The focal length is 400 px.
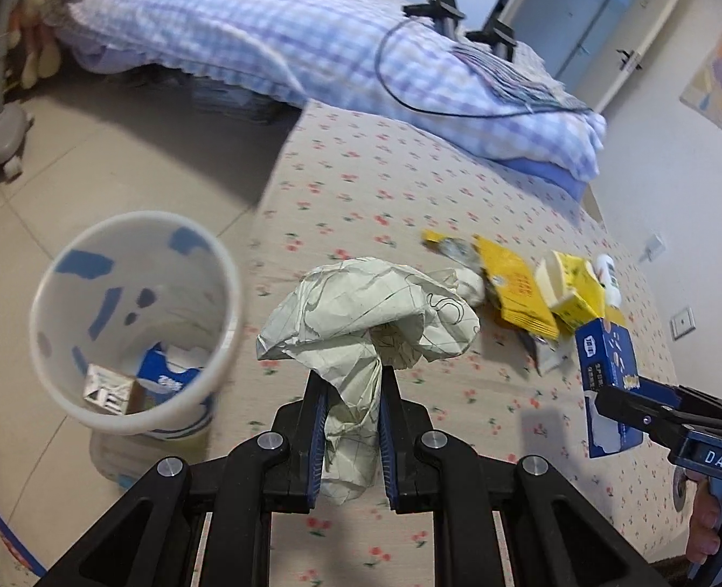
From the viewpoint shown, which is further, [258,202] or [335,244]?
[258,202]

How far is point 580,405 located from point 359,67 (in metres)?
0.57

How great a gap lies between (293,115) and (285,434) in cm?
107.3

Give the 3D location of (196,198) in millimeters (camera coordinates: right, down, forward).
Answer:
(-363, -212, 655)

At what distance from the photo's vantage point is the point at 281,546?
14.9 cm

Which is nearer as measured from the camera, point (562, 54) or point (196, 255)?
point (196, 255)

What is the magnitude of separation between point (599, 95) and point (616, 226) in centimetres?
106.4

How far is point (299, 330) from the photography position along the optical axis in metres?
0.09

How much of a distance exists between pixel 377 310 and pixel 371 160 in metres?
0.32

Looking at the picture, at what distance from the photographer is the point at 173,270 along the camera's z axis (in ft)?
0.99

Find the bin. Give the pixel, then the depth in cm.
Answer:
[135,317], 33.3 cm

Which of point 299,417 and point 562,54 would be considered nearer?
point 299,417

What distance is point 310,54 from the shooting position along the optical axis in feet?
1.54

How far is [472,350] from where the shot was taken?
26.7 cm

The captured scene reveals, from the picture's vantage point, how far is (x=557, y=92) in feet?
1.46

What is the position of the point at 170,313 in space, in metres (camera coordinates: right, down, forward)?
(-0.233, 0.025, 0.361)

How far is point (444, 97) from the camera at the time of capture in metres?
0.43

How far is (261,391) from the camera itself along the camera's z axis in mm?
202
